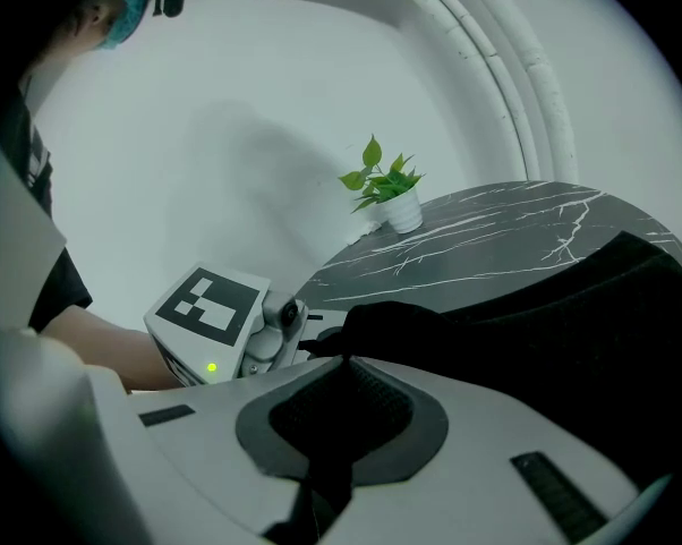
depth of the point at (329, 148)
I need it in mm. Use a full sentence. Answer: The point at (329, 148) is at a depth of 487 millimetres.
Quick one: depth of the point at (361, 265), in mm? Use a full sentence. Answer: The point at (361, 265) appears at a camera distance of 406 millimetres.
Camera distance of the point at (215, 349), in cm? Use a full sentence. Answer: Measured from the camera, the point at (215, 349) is 7 centimetres away.
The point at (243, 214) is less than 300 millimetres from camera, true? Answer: Nope.
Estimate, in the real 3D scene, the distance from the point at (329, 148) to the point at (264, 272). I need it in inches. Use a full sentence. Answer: distance from the point at (329, 148) to the point at (264, 272) is roughly 18 inches
